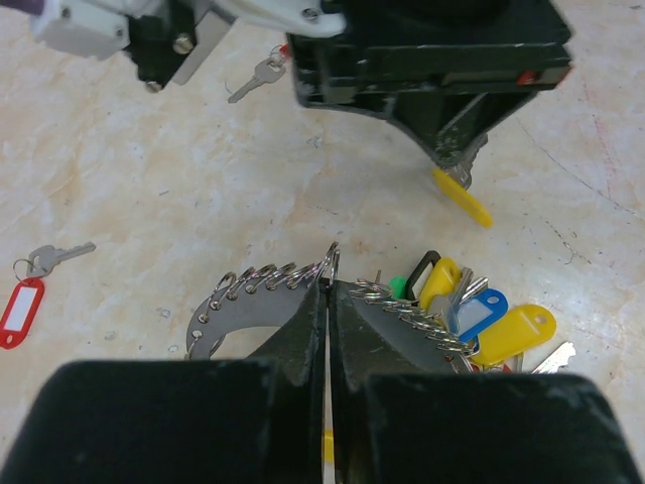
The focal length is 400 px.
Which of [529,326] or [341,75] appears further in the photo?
[529,326]

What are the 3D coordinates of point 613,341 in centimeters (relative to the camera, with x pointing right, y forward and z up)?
(14.5, 19.7, -5.0)

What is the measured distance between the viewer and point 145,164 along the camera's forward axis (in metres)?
0.304

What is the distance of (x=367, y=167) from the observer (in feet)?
0.869

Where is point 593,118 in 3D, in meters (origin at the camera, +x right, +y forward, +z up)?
(0.170, 0.249, 0.079)

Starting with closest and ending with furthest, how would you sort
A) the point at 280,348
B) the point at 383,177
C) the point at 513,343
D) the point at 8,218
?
the point at 280,348, the point at 513,343, the point at 383,177, the point at 8,218

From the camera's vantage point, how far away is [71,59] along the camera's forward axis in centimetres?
37.6

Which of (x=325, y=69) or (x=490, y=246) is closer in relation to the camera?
(x=325, y=69)

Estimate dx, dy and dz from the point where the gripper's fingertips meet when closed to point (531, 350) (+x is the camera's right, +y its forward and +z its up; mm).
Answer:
(105, 53, -37)

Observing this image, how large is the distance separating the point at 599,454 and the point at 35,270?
1.120 ft

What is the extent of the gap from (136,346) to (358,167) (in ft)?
0.599

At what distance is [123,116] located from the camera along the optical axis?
33.0cm

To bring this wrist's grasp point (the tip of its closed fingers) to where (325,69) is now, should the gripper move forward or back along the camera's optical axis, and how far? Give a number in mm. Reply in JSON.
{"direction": "back", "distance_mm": 25}

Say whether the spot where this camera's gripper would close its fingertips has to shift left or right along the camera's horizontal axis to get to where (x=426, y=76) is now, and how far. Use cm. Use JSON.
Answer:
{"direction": "right", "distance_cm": 3.3}

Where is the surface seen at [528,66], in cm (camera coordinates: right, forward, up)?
(6.9, 13.3, 6.0)

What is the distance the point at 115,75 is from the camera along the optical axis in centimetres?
35.4

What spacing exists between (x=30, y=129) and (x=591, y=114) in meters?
0.444

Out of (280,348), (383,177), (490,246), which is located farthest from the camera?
(383,177)

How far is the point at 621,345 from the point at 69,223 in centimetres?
36.3

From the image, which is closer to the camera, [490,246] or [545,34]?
[545,34]

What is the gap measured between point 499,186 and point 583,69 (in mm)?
110

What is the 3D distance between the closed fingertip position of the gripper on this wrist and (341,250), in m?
0.097

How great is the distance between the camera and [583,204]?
8.97 inches

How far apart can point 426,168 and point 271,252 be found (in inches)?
4.50

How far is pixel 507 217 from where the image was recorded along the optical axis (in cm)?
23.3

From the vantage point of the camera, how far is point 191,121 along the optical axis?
31.3 cm

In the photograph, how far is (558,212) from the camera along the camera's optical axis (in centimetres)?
22.9
